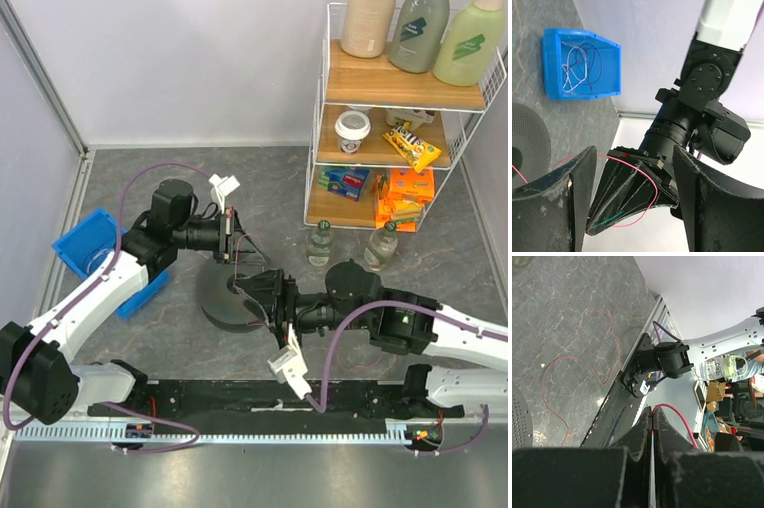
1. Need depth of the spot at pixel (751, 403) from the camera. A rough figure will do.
Roughly 3482 millimeters from the viewpoint.
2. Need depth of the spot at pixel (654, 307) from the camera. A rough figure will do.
Roughly 704 millimeters from the viewpoint.
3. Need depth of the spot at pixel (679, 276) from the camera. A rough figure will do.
Roughly 661 millimeters from the viewpoint.
